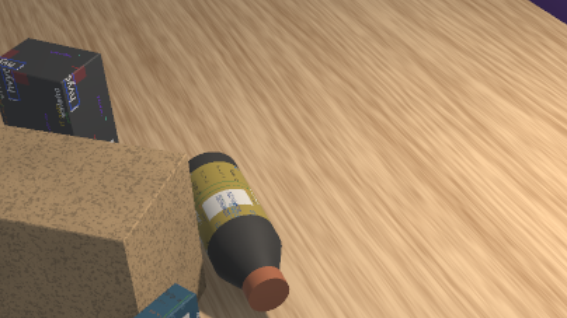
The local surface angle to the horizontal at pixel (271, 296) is 90°.
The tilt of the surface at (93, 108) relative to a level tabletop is 90°.
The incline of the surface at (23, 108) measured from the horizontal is 90°.
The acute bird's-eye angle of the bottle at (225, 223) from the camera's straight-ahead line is 19°.
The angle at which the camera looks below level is 36°.
